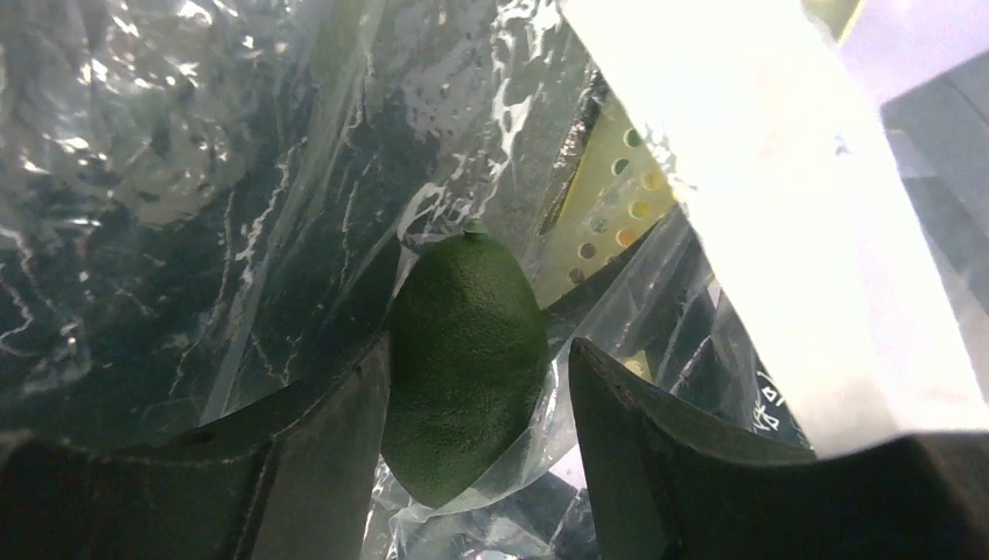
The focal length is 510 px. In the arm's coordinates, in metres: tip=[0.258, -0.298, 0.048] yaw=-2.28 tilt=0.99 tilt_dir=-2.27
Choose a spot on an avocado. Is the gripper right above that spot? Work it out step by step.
Avocado: at (464, 326)
Where the gripper would land: (477, 344)
Gap right in the image: about -0.004 m
Gap up in the image: about 0.014 m
Image right, in the arm's axes = (cos(yaw), sin(yaw)) = (cos(-2.28), sin(-2.28)) = (-0.651, -0.759)
Image up, in the arm's axes = (-sin(yaw), cos(yaw)) = (0.759, -0.651)
Move = gap right * image right + gap up * image up = -0.004 * (-0.651, -0.759) + 0.014 * (0.759, -0.651) = (0.013, -0.006) m
Goal = tip + move = (0.258, -0.298) + (0.013, -0.006) = (0.271, -0.304) m
Distance to move = sqrt(0.013^2 + (-0.006)^2) = 0.014 m
Lined up (within 0.02 m)? 0.014 < 0.02, so yes
